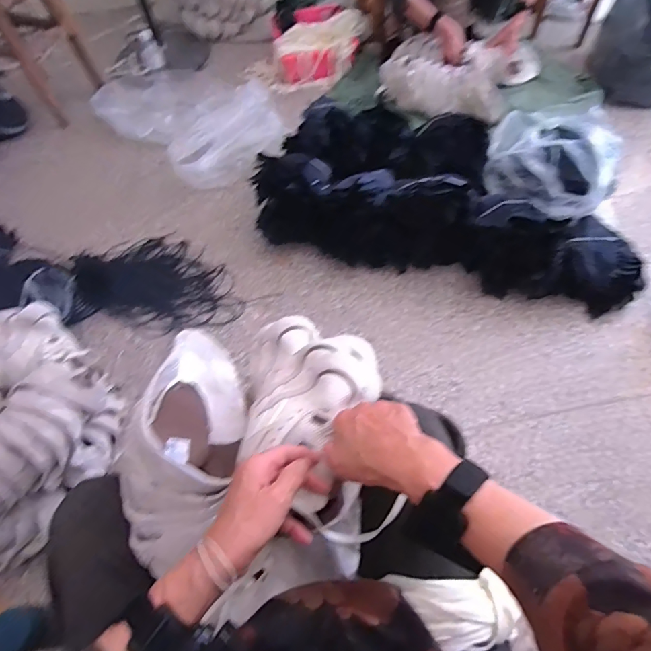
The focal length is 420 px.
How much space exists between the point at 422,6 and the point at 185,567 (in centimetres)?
170.7

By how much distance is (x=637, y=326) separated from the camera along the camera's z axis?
1074 mm

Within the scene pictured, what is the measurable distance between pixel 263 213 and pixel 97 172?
66.1 centimetres

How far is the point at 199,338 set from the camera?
1.855 feet

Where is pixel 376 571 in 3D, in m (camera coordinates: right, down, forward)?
(0.056, 0.269, 0.462)

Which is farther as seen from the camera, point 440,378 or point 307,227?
point 307,227

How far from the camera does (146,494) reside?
17.53 inches

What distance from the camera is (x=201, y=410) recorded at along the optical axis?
1.784ft

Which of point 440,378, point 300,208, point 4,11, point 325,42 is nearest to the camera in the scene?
point 440,378

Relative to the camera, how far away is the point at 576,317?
108.9cm

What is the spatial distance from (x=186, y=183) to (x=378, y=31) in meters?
1.031

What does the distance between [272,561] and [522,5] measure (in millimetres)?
1833

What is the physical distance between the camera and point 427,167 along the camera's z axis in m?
1.206

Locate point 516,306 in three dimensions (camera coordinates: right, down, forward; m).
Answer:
(0.499, -0.050, 1.103)

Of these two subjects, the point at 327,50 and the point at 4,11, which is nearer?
the point at 4,11

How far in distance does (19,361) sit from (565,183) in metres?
1.379

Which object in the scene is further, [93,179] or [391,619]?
[93,179]

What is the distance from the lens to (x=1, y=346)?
33.15 inches

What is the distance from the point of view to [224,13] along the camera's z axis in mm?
1721

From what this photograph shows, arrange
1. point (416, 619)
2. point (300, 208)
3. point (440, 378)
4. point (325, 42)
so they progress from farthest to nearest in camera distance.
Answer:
point (325, 42) → point (300, 208) → point (440, 378) → point (416, 619)

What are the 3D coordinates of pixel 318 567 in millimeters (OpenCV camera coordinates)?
(-9, 314, 547)

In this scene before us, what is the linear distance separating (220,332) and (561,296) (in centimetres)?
90.1

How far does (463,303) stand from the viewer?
1133 mm
